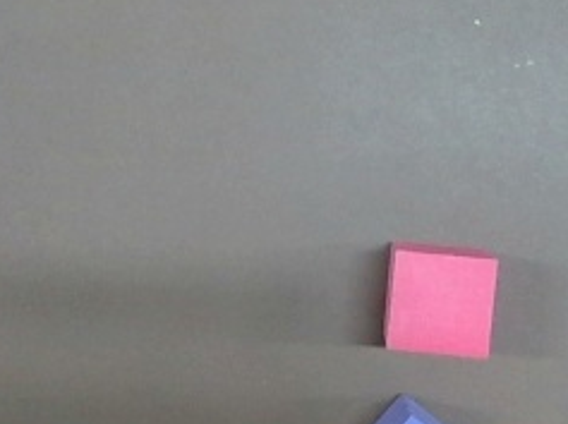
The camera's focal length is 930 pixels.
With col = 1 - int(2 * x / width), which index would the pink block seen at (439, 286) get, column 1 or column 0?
column 0

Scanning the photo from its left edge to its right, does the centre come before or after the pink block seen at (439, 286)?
before

